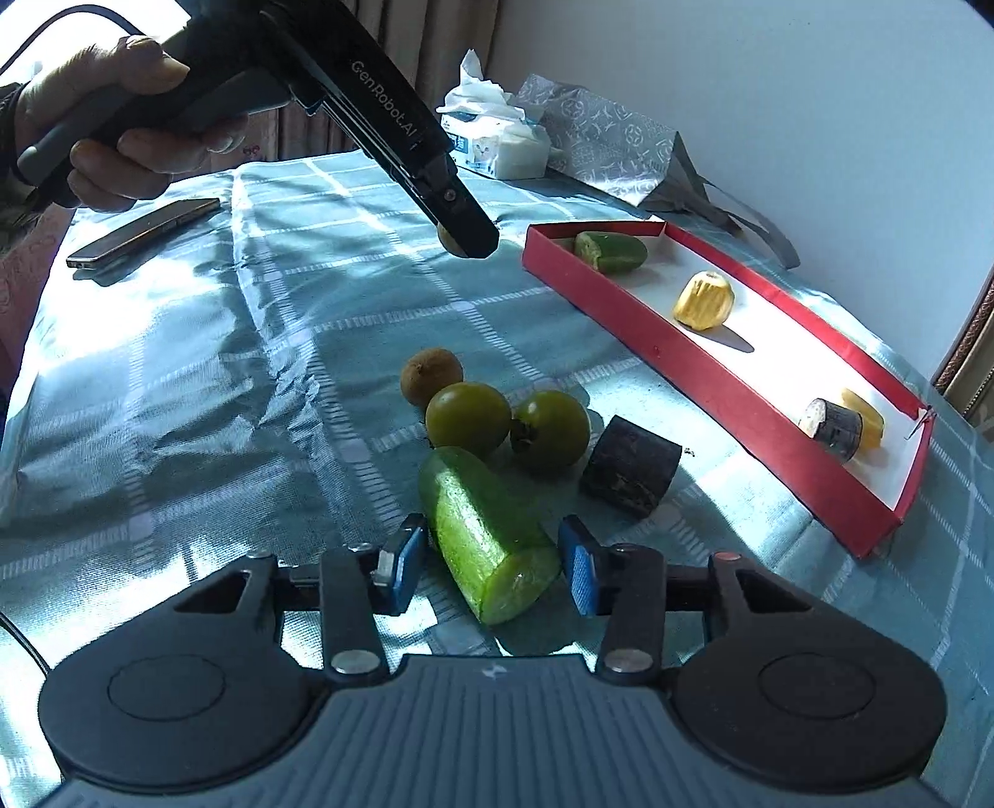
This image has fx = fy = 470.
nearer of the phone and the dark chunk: the dark chunk
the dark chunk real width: 1.3 inches
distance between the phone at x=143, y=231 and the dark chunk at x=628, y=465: 17.1 inches
